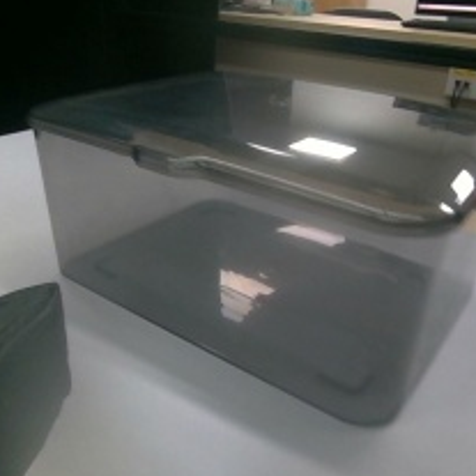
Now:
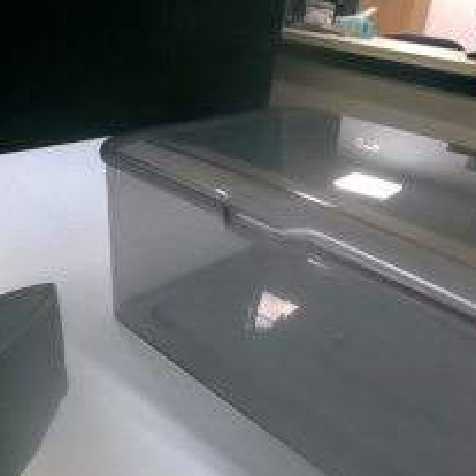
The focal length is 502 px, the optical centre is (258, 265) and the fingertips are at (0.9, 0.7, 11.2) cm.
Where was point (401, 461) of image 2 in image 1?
[313, 354]
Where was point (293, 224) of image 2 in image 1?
[191, 154]
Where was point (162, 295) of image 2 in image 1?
[105, 252]
